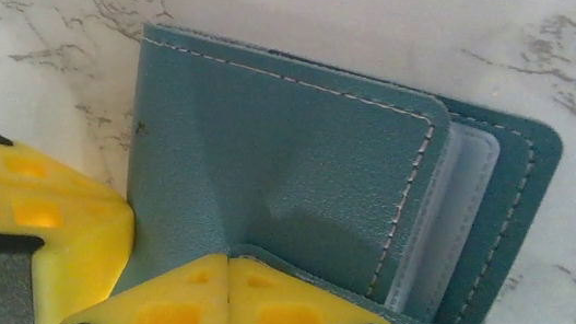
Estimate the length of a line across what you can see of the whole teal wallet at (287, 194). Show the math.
Real size ≈ 8.5 cm
Edges: (131, 154), (516, 253)
Size in the image = √((516 - 131)² + (253 - 154)²) = 398 px
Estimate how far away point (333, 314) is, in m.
0.067
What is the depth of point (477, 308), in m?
0.084
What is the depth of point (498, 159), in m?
0.080
